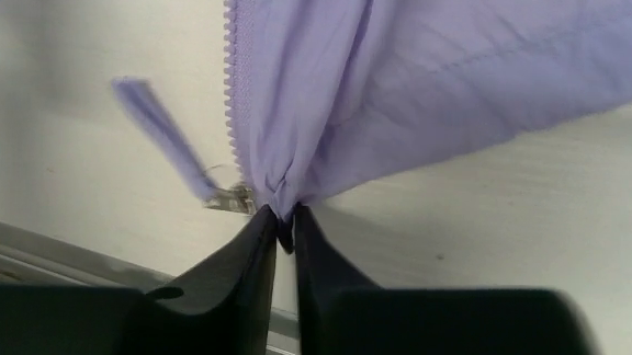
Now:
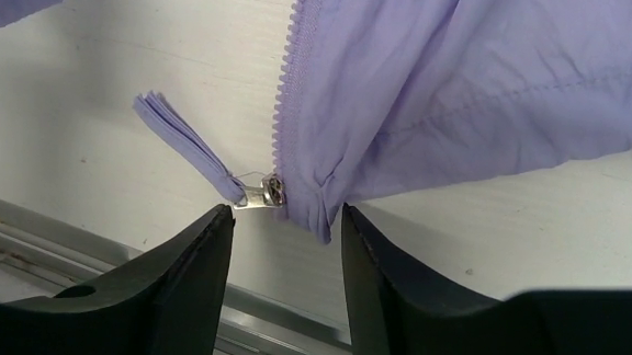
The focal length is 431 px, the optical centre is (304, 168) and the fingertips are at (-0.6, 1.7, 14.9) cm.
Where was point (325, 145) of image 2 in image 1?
[275, 148]
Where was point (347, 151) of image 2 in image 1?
[296, 152]
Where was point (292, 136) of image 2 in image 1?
[245, 144]
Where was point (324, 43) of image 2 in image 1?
[263, 39]
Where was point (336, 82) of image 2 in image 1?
[279, 78]
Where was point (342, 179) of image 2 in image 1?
[294, 182]
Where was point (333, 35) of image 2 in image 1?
[270, 29]
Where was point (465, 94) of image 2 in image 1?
[403, 72]
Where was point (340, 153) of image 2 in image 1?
[290, 155]
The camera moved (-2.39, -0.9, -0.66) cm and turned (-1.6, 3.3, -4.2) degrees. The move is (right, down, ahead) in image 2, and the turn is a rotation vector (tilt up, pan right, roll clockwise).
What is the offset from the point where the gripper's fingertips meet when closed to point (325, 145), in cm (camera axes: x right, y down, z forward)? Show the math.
Same point in image 1: (275, 148)
Lens distortion: small
Corrected for the turn = (275, 148) rotated by (1.6, -3.3, 4.2) degrees = (252, 133)
Parallax in x = 252 - 325 = -73 px
Pixels from centre = 252 - 304 = -52 px
Depth = (focal length * move right - pixels from centre * move ahead) / parallax = (431 * (-2.39) - (-52) * (-0.66)) / (-73) = (-1030.09 - 34.32) / (-73) = -1064.41 / (-73) = 14.6 cm
Right of the camera = (x - centre x) * depth / focal length = (325 - 304) * 14.6 / 431 = 0.7 cm
Down from the camera = (y - centre y) * depth / focal length = (145 - 168) * 14.6 / 431 = -0.8 cm
Offset = (right, down, depth) - fingertips = (0.7, -0.8, 14.6) - (-0.6, 1.7, 14.9) = (1.3, -2.5, -0.3) cm
Between the fingers? no
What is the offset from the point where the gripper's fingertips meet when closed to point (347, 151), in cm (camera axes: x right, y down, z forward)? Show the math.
Same point in image 1: (296, 152)
Lens distortion: small
Corrected for the turn = (296, 152) rotated by (1.6, -3.3, 4.2) degrees = (273, 138)
Parallax in x = 273 - 347 = -74 px
Pixels from centre = 273 - 304 = -31 px
Depth = (focal length * move right - pixels from centre * move ahead) / parallax = (431 * (-2.39) - (-31) * (-0.66)) / (-74) = (-1030.09 - 20.46) / (-74) = -1050.55 / (-74) = 14.2 cm
Right of the camera = (x - centre x) * depth / focal length = (347 - 304) * 14.2 / 431 = 1.4 cm
Down from the camera = (y - centre y) * depth / focal length = (151 - 168) * 14.2 / 431 = -0.6 cm
Offset = (right, down, depth) - fingertips = (1.4, -0.6, 14.2) - (-0.6, 1.7, 14.9) = (2.0, -2.3, -0.7) cm
Between the fingers? no
